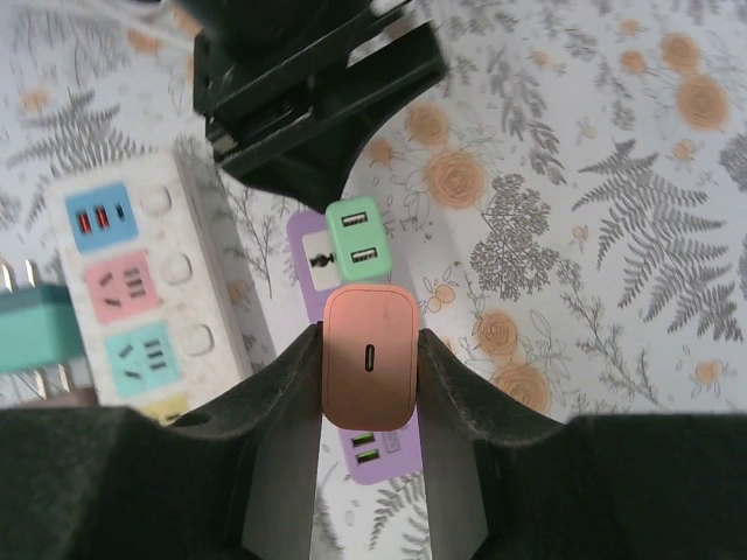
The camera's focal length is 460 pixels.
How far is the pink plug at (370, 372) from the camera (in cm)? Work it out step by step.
Actual span ~ 4.3 cm
Edge pixels: (370, 285), (370, 431)
Span in the image = 431 - 285 = 146 px
Depth = focal length * actual span / span in the image = 460 * 4.3 / 146 = 13.5 cm
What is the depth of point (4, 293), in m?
0.25
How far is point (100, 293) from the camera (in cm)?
25.3
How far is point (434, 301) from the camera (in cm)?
29.8
